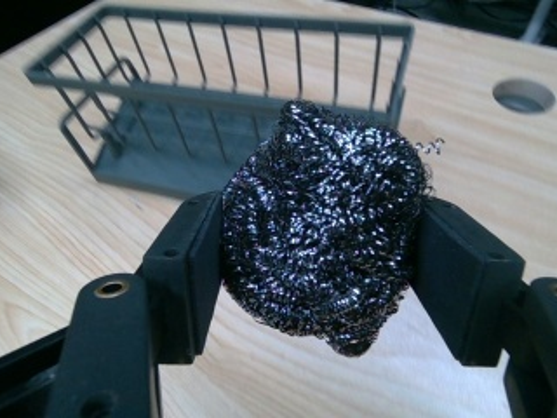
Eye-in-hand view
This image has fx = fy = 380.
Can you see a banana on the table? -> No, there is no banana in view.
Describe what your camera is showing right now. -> My gripper is holding a shiny, dark steel-wool scourer above a light wooden table, with a grey-green wire basket behind it.
Need depth of the basket seen at (220, 105) from the camera. Measure in meters. Answer in a sentence. -> Its depth is about 0.205 meters.
The dark steel-wool scouring ball seen at (322, 223) vs point (455, 112): is the first one nearer the camera? Reply YES or NO. -> YES.
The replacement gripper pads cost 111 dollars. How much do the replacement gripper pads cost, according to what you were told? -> 111 dollars
Tell me how far into the scene point (549, 192) sits, measured from the camera. Measure in meters. Tell me briefly. -> About 0.264 meters.
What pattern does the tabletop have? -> It has a light wood-grain pattern.
